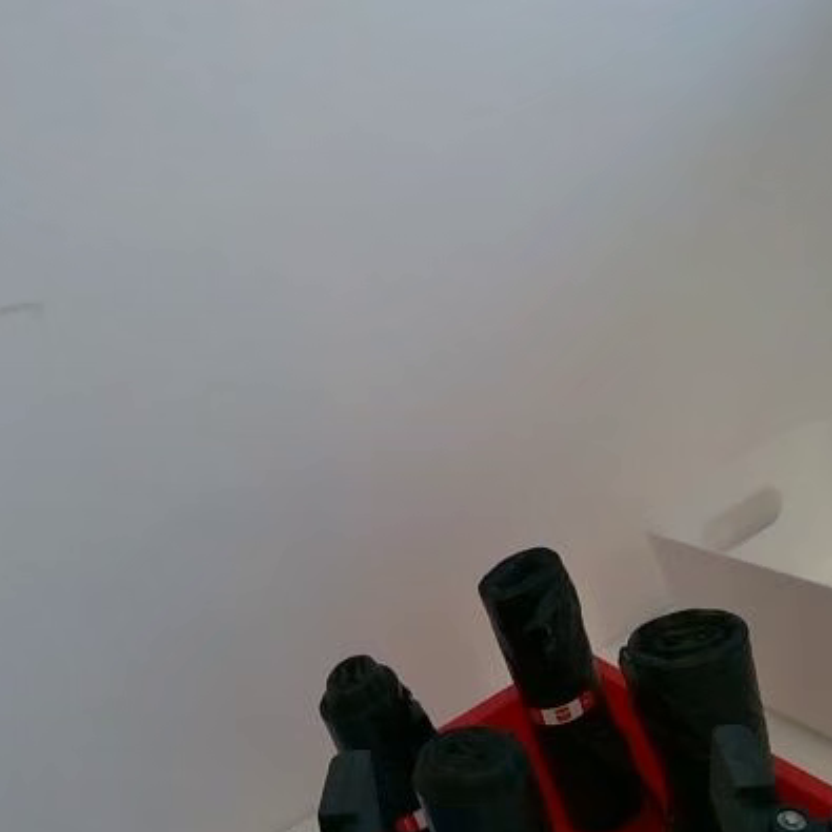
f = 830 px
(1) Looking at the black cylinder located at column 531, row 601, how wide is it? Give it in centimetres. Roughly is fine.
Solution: My estimate is 4 cm.
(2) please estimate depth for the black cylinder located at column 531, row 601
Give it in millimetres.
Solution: Depth: 394 mm.
